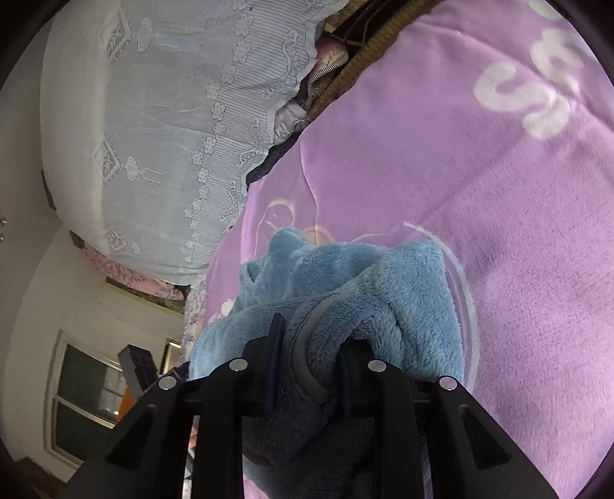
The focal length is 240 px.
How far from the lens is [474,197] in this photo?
9.2 centimetres

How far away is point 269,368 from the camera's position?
0.259 ft

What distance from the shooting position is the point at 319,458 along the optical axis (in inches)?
3.10

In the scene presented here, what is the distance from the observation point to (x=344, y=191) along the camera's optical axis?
0.206 m

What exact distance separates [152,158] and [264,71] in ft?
1.451

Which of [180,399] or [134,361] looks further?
[134,361]

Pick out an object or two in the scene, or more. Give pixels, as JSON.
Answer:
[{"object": "window", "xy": [85, 399]}]

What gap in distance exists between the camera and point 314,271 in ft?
0.516

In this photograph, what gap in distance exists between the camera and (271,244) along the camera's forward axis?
23.6 cm

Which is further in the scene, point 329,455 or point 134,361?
point 134,361

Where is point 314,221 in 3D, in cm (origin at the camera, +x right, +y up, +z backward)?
(0.5, 4.4, -25.5)

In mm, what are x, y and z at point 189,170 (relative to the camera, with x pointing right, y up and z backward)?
(-354, 271, -603)

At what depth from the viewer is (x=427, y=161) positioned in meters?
0.123

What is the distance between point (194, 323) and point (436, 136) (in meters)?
1.043

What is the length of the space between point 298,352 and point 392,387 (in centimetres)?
4.1

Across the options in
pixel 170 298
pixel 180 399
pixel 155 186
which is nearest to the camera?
pixel 180 399

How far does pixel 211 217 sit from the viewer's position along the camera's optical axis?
75.7 cm

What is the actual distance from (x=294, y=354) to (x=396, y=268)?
0.186 ft
